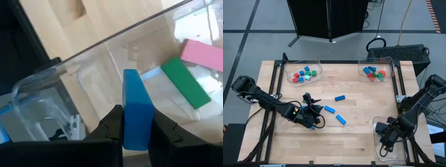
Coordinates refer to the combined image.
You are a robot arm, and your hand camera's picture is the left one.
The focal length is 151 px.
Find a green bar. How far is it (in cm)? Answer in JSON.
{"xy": [185, 82], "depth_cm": 19.1}
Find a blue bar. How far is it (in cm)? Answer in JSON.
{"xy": [135, 109], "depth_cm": 7.9}
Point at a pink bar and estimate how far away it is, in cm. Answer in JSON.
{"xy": [217, 57], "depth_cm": 17.3}
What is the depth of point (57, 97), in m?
0.271
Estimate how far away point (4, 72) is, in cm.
49.1
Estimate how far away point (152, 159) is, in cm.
8.0
